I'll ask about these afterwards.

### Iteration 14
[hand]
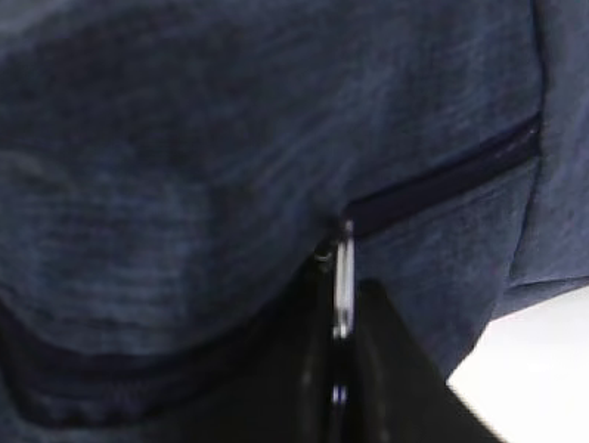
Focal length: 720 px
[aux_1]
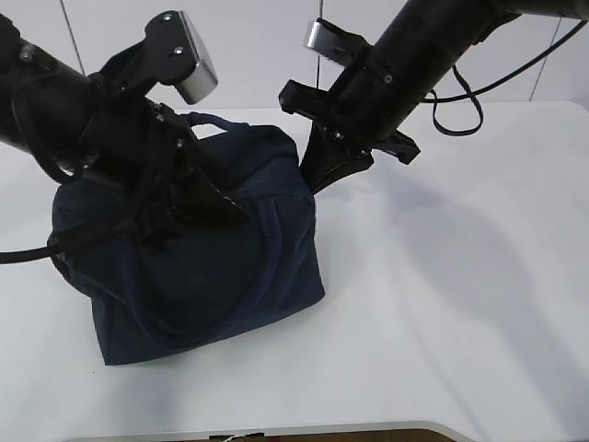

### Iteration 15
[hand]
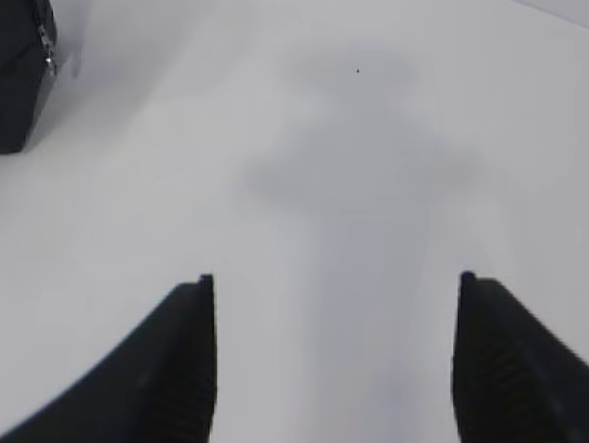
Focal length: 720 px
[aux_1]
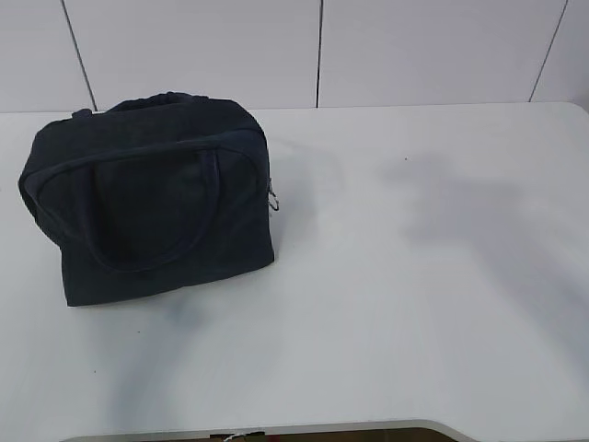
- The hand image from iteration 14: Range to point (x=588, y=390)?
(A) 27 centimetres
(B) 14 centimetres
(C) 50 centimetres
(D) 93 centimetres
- (A)
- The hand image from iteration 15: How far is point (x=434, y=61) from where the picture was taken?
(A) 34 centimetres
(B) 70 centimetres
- (B)
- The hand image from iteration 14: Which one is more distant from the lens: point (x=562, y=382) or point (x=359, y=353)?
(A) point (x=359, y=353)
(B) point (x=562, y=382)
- (B)
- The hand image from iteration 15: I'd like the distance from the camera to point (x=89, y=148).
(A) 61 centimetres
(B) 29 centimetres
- (A)
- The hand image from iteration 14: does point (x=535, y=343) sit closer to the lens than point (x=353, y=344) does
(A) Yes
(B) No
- (B)
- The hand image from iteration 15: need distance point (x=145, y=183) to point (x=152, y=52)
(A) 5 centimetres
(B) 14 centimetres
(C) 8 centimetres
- (B)
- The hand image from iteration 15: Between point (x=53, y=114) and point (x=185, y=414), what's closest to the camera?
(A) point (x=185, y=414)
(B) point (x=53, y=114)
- (A)
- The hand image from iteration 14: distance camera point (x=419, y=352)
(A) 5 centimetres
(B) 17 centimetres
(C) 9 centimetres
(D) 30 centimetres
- (C)
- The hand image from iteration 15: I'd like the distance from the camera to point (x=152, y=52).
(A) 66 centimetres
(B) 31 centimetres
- (A)
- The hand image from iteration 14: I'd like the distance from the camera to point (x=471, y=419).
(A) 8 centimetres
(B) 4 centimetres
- (A)
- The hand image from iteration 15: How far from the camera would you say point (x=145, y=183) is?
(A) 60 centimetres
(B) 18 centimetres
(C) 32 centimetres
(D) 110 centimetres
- (A)
